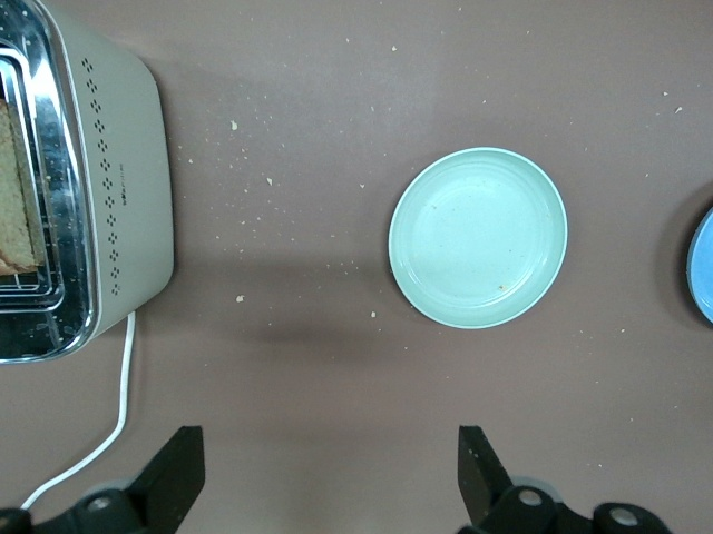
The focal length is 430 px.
The slice seen at (18, 260) is on the left or the right of the end effector? Left.
How far forward is the slice seen at (18, 260), measured from the fingertips along where the gripper points (cm)? 10.2 centimeters.
For the TCP to reach the toaster seen at (82, 106), what translation is needed in the TCP frame (cm)? 17.0 centimeters left / 15.9 centimeters up / 12.7 centimeters forward.
gripper-frame offset to the mint-green plate seen at (479, 230) (cm)? 14.4 centimeters right / 8.0 centimeters up / 32.9 centimeters forward.
Which vertical way does the arm shift, in its camera's picture, to aim straight at the slice seen at (18, 260)? Up.
